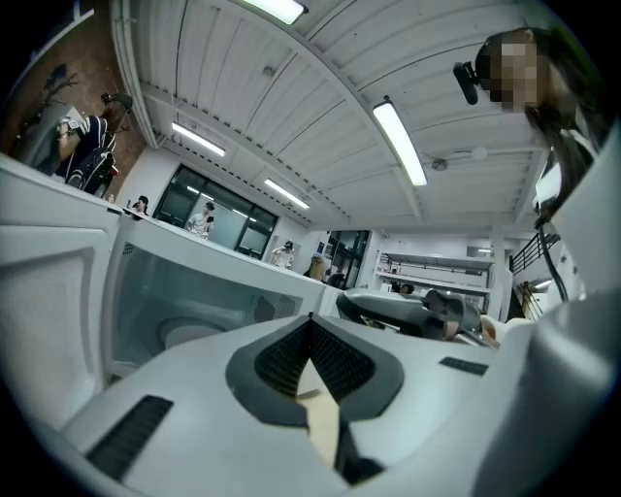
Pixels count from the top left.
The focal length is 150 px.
What is the depth value of the spot at (325,296)?

About 29 centimeters.

The spot at (253,267) — depth?

About 21 centimeters.

Estimate depth: the spot at (334,156).

About 226 centimeters.

whats closer to the camera the spot at (233,225) or the spot at (437,157)

The spot at (437,157).

So how far is the spot at (258,156) from the spot at (253,267)?

About 304 centimeters.

how far away is the spot at (258,156) from the camera in this shot

About 250 centimeters.

How far from the spot at (325,296) is the spot at (334,156)?

About 259 centimeters.

